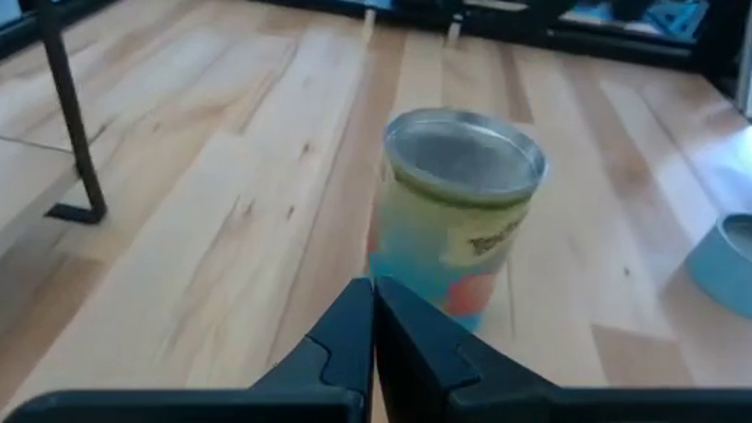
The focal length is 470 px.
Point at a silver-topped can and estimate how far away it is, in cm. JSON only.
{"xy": [465, 166], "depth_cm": 19.4}
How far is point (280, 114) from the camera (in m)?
0.400
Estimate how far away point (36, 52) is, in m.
0.446
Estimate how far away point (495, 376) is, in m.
0.061
